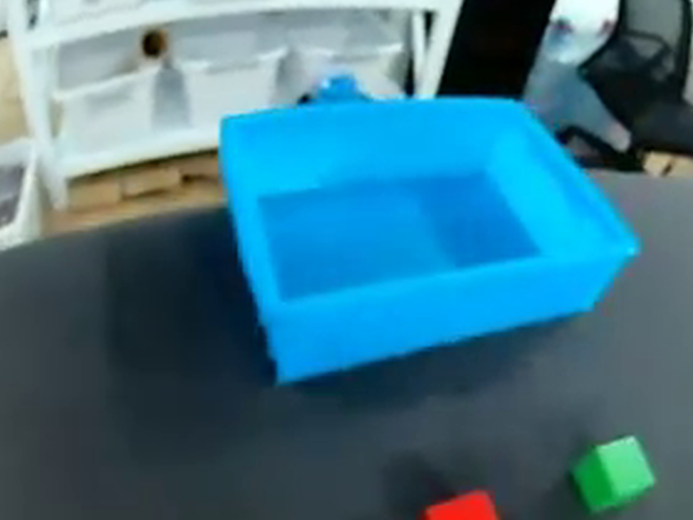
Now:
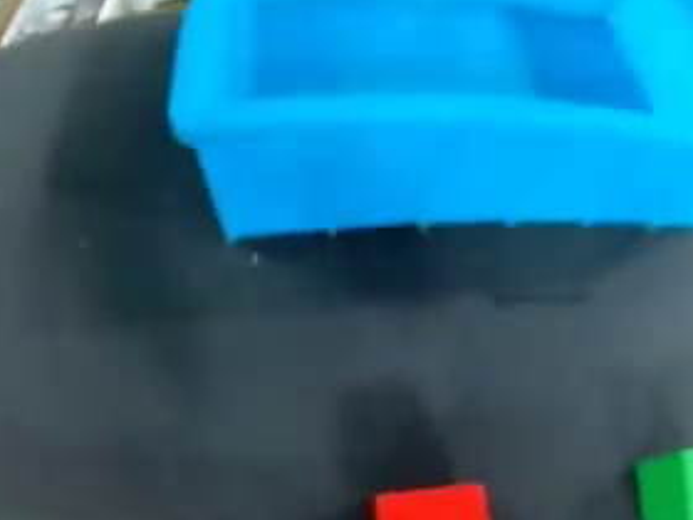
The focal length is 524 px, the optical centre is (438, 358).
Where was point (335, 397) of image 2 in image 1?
[376, 468]
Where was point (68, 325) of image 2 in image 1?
[175, 455]
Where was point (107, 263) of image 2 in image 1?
[192, 409]
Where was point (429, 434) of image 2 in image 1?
[439, 478]
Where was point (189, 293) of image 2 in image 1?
[261, 421]
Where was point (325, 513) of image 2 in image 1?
out of view
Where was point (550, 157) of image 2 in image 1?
[474, 295]
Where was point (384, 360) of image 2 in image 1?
[400, 440]
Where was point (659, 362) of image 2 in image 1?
[570, 405]
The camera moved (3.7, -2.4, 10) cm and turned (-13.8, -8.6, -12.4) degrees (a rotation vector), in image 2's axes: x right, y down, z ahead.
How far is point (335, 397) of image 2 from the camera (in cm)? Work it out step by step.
In image 1: (376, 468)
Lens distortion: small
Corrected for the turn = (376, 468) rotated by (13.8, 8.6, 12.4) degrees = (447, 334)
Disparity in x = 447 - 335 = 112 px
Pixels from centre = 447 - 438 = 9 px
Depth = (focal length · move right - pixels from centre · move ahead) / disparity = (524 · 3.7 - 9 · 10) / 112 = (1938.8 - 90) / 112 = 1848.8 / 112 = 16.5 cm
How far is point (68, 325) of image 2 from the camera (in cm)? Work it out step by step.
In image 1: (175, 455)
Lens distortion: too large to triangulate
Estimated depth ≈ 15.4 cm
